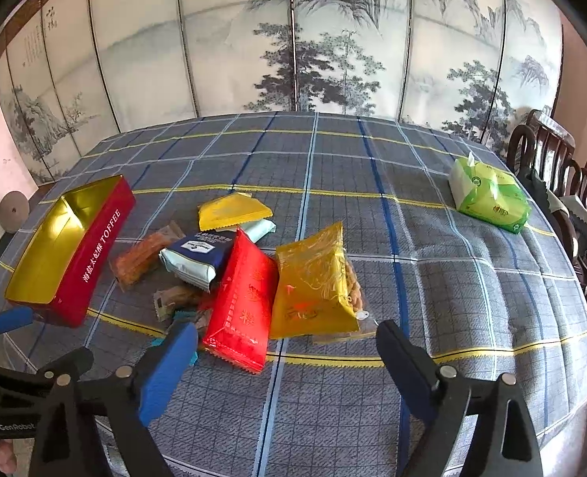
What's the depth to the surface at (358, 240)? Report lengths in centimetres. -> 25.9cm.
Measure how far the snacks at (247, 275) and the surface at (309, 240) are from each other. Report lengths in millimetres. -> 69mm.
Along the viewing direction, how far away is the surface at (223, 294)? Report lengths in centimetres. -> 16.1cm.
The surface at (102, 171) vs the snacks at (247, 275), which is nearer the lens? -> The snacks at (247, 275).
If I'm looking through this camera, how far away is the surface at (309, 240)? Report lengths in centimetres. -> 22.0cm.
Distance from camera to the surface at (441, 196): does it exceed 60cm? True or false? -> False.
